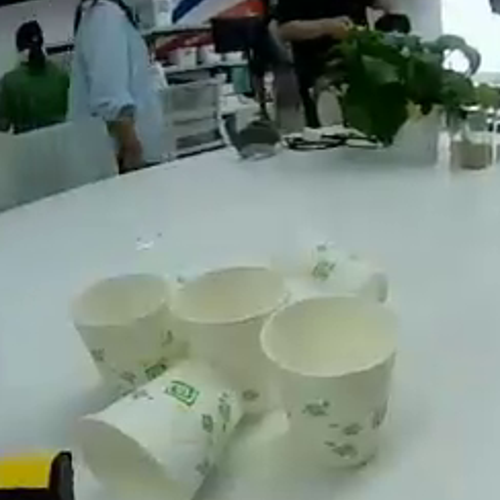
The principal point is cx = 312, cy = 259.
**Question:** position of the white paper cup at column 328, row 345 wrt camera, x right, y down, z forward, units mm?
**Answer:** 11, 52, 233

